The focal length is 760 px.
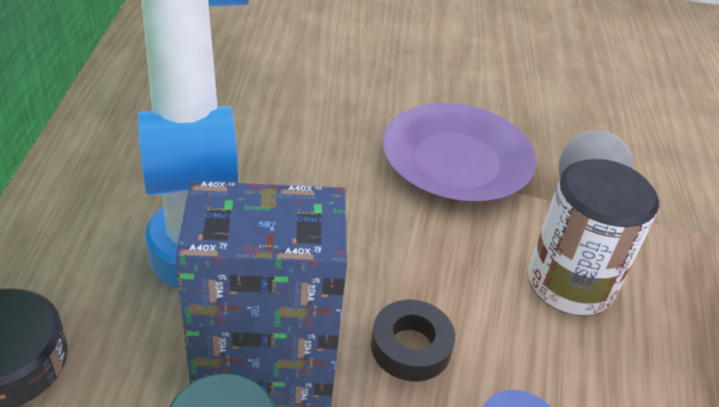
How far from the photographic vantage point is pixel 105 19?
40.31 inches

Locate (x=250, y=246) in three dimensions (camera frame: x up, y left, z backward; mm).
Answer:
(-24, 62, -433)

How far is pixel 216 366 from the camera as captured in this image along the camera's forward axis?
495mm

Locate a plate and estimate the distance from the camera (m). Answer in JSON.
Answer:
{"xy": [459, 152], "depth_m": 0.754}

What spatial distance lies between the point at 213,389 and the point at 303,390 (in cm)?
10.9

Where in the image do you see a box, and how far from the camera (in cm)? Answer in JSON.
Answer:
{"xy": [264, 286], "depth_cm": 44.2}

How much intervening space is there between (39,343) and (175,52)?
0.714ft

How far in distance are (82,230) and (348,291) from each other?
0.230 meters

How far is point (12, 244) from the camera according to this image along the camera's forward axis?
0.622m

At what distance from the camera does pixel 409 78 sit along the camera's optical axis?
33.43 inches

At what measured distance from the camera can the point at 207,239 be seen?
43.4 centimetres

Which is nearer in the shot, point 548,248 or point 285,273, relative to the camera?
point 285,273

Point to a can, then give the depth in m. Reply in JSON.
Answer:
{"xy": [591, 236], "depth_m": 0.556}

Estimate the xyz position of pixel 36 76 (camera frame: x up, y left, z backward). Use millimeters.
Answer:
(139, 354, -838)

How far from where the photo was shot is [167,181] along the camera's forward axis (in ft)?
1.741

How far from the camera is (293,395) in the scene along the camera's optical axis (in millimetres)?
521

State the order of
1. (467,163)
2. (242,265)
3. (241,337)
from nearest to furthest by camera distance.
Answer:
(242,265)
(241,337)
(467,163)

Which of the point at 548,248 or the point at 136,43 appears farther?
the point at 136,43

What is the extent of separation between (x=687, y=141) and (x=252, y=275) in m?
0.563

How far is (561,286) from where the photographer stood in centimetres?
59.9
